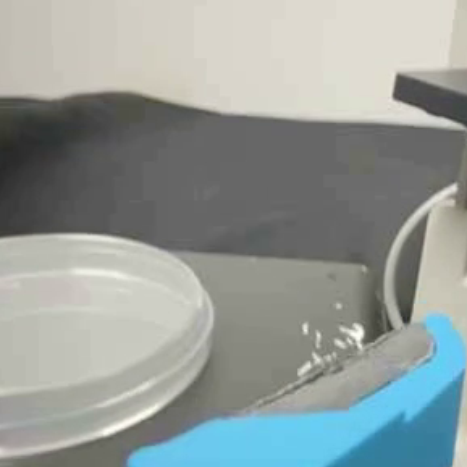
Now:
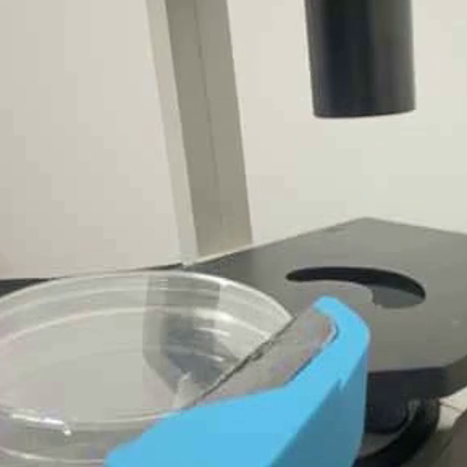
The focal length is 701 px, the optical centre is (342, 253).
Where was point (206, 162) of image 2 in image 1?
out of view
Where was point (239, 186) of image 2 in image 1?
out of view
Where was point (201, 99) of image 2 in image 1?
out of view
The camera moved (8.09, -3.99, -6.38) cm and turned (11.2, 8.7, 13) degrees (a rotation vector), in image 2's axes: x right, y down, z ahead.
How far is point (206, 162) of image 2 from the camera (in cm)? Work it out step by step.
Match in image 1: out of view, so can't triangulate
Depth by eye ≈ 40.4 cm
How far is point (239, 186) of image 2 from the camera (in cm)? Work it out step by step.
Match in image 1: out of view, so can't triangulate
Depth by eye ≈ 41.9 cm
